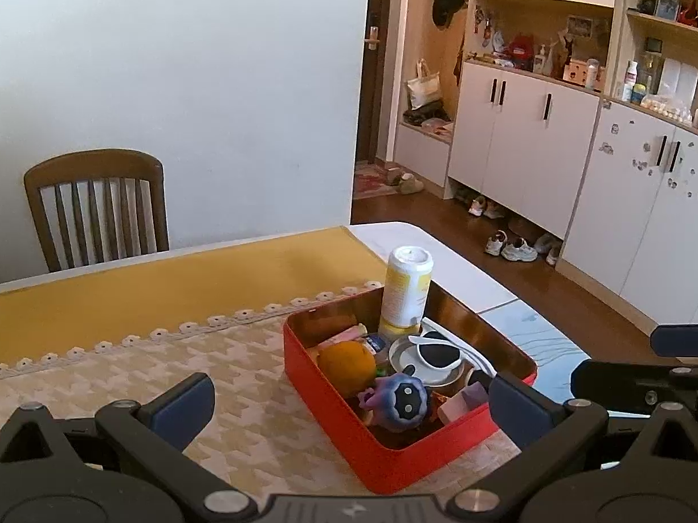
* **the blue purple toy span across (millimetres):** 48
